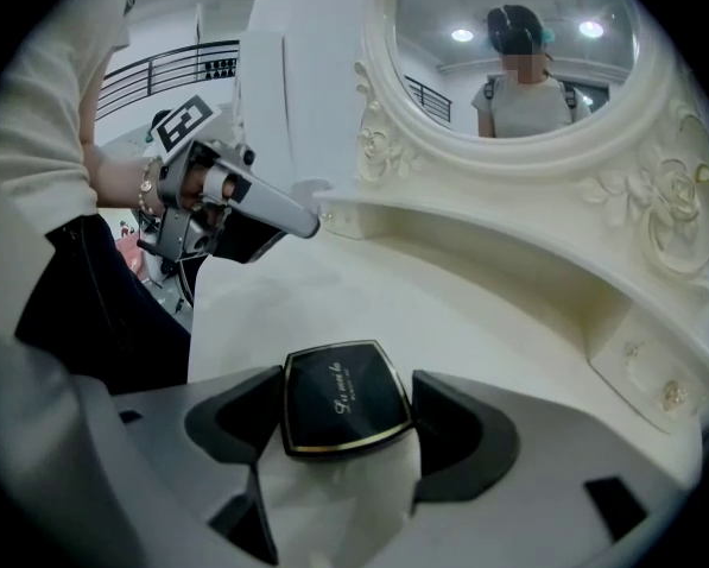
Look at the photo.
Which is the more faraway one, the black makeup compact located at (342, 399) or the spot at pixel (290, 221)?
the spot at pixel (290, 221)
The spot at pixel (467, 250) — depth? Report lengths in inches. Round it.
approximately 10 inches
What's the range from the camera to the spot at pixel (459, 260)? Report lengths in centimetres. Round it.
approximately 26 centimetres
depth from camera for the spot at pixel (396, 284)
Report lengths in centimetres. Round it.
approximately 22 centimetres
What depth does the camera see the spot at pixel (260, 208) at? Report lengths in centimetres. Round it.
approximately 13 centimetres
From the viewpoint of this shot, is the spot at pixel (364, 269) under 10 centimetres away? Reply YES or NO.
NO
